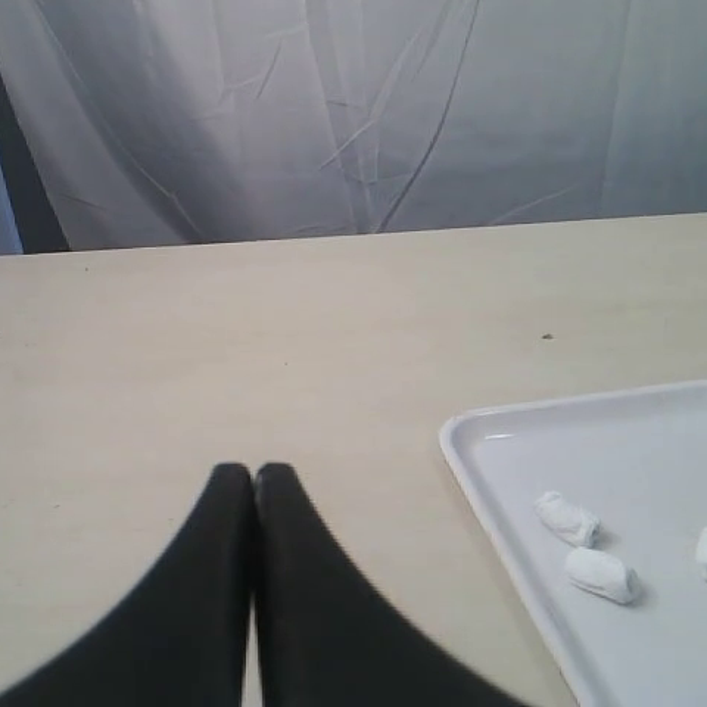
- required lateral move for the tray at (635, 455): right
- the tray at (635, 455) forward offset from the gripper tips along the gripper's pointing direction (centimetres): 23.8
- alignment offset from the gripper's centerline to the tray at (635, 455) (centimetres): 20.4 to the right, 13.2 down
